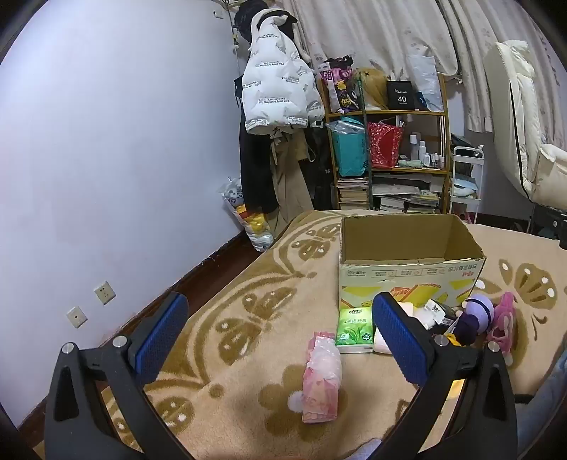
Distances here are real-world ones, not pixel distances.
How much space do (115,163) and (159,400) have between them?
0.973 metres

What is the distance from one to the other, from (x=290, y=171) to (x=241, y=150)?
305 millimetres

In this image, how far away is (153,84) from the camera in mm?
813

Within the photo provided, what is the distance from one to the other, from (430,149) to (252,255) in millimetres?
1373

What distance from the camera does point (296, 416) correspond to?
0.672ft

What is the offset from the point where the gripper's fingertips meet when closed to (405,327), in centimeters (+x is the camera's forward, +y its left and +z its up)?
(-6.0, -5.0, -0.4)

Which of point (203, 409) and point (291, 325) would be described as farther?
point (291, 325)

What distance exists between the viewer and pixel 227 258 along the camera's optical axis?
1.408 metres

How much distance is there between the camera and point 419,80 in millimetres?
776

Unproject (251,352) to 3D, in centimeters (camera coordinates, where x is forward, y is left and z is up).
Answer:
(30.5, 4.5, -19.1)

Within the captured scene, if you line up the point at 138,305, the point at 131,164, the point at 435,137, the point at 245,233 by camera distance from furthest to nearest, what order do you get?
1. the point at 245,233
2. the point at 435,137
3. the point at 138,305
4. the point at 131,164

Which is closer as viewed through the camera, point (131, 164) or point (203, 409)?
point (203, 409)

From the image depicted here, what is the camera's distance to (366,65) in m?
0.984

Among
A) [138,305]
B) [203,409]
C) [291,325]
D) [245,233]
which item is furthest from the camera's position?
[245,233]

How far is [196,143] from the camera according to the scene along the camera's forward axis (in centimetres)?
111.7

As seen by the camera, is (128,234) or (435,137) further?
(435,137)

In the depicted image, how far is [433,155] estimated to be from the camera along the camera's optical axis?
0.995 metres

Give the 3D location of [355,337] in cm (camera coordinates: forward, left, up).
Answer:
(27.1, -10.7, -15.1)

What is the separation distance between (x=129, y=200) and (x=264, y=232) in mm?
804

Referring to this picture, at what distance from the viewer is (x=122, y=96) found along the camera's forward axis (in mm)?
693

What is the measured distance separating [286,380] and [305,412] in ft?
0.212

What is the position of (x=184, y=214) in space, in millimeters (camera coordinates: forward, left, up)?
(1131, 528, 93)

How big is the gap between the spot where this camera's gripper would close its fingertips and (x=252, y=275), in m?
0.394

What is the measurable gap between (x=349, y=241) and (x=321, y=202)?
38.58 inches

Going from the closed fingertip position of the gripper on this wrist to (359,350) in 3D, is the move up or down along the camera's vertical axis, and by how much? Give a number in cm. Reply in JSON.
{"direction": "down", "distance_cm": 13.9}

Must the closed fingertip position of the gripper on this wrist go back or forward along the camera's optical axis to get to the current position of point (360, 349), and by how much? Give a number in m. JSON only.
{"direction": "forward", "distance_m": 0.135}

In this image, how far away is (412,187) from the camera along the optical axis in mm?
1107
